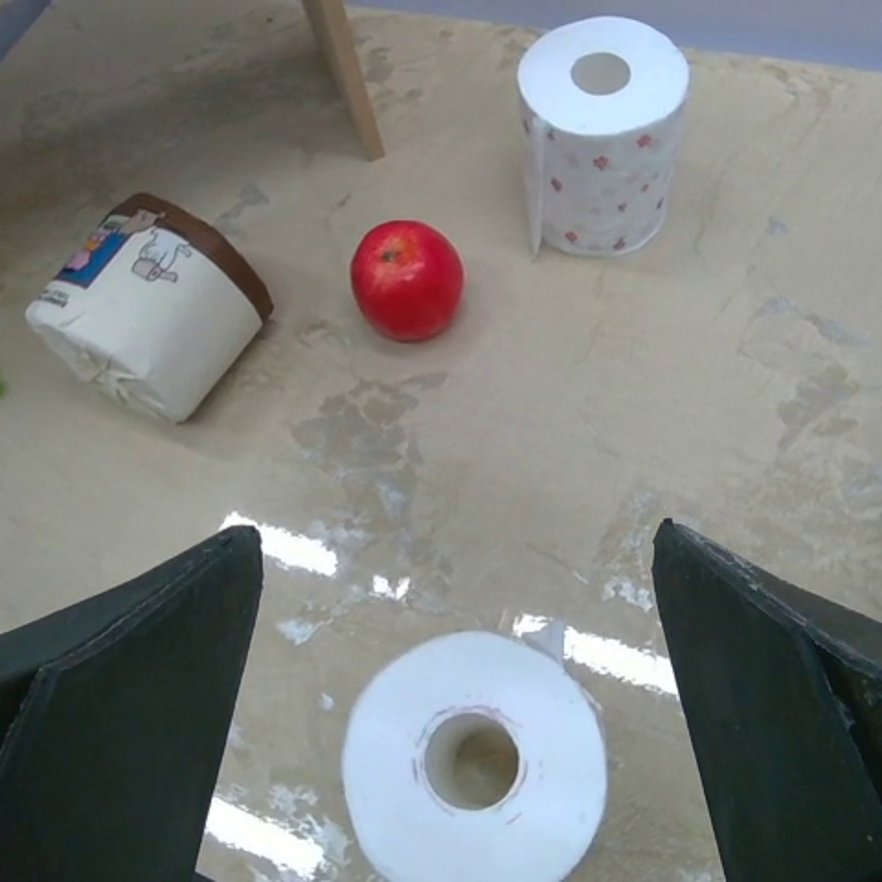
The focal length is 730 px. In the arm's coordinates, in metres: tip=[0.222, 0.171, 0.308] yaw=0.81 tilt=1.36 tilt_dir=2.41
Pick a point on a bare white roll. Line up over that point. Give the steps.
Bare white roll: at (473, 689)
Spot straight below the gripper: (516, 686)
Gap right in the picture ≈ -0.018 m
Gap up in the picture ≈ -0.001 m
Picture right, in the arm's axes = (cos(yaw), sin(yaw)) = (cos(0.81), sin(0.81)) = (0.689, 0.724)
Picture up, in the arm's axes = (-sin(yaw), cos(yaw)) = (-0.724, 0.689)
Move = gap right × picture right + gap up × picture up = -0.018 × (0.689, 0.724) + (-0.001) × (-0.724, 0.689) = (-0.012, -0.014) m
Goal = tip + move = (0.222, 0.171) + (-0.012, -0.014) = (0.210, 0.157) m
Distance to move = √((-0.012)² + (-0.014)²) = 0.018 m
Lined up already (within 0.02 m)? 0.018 < 0.02, so yes
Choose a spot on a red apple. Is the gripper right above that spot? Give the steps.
Red apple: at (407, 271)
Spot straight below the gripper: (516, 686)
Gap right in the picture ≈ -0.064 m
Gap up in the picture ≈ 0.263 m
Picture right, in the arm's axes = (cos(yaw), sin(yaw)) = (cos(0.81), sin(0.81)) = (0.689, 0.724)
Picture up, in the arm's axes = (-sin(yaw), cos(yaw)) = (-0.724, 0.689)
Move = gap right × picture right + gap up × picture up = -0.064 × (0.689, 0.724) + 0.263 × (-0.724, 0.689) = (-0.235, 0.135) m
Goal = tip + move = (0.222, 0.171) + (-0.235, 0.135) = (-0.013, 0.306) m
Distance to move = √((-0.235)² + 0.135²) = 0.271 m
Lined up (within 0.02 m)? 0.271 ≥ 0.02, so no
